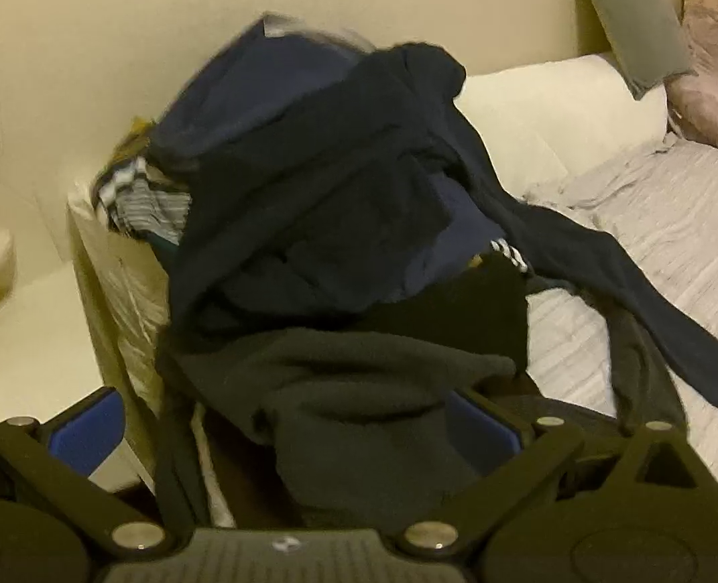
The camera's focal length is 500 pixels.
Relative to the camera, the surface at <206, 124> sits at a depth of 51.9 cm.
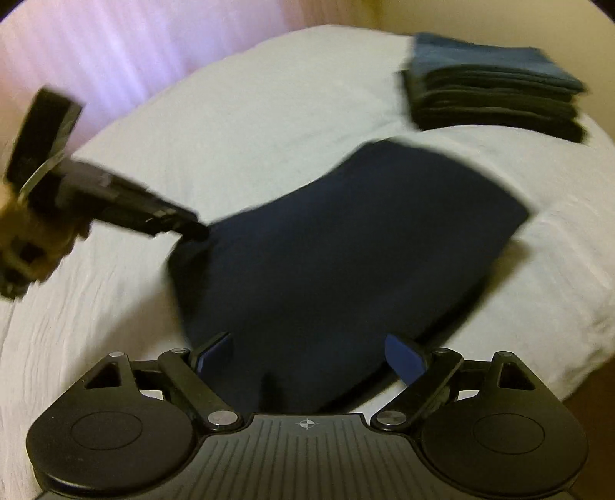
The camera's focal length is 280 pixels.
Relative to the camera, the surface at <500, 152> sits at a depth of 28.9 cm.
